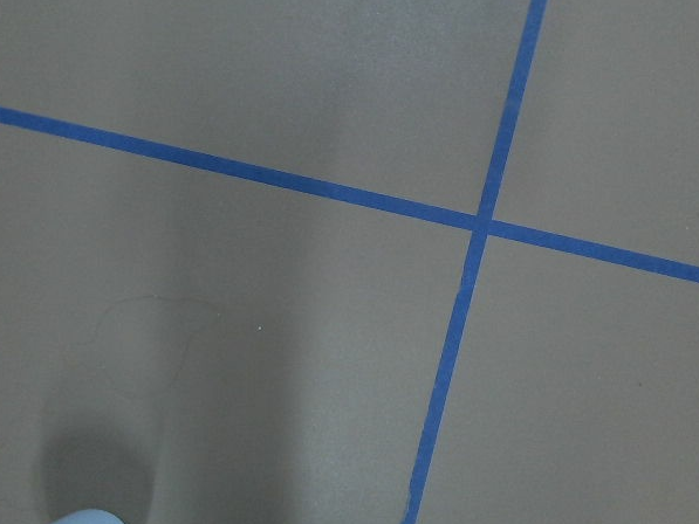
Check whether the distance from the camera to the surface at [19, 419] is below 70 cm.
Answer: Yes.
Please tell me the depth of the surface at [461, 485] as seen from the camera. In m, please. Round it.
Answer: 0.37 m.
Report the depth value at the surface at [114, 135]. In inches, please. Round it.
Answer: 14 in.
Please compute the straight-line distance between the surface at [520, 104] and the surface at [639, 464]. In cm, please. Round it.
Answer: 25 cm.
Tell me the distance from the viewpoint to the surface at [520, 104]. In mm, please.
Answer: 348 mm.
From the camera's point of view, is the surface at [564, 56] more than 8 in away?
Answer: Yes.
